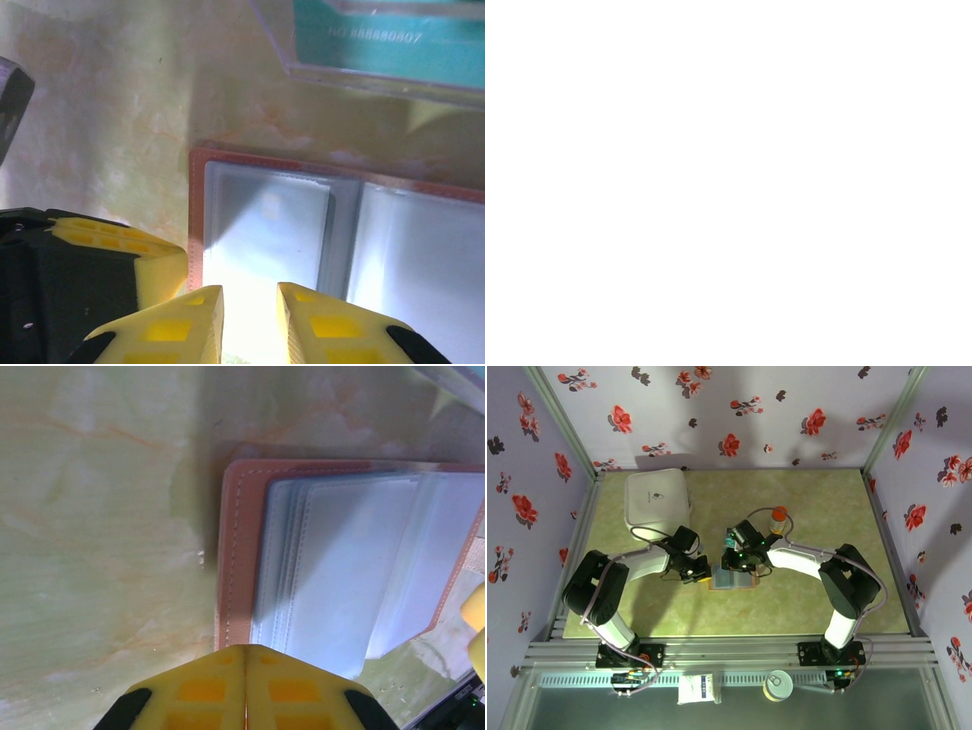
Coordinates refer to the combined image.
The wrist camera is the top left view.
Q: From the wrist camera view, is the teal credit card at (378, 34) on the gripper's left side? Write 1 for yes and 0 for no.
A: 0
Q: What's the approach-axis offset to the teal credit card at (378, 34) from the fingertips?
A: 3.0 centimeters.
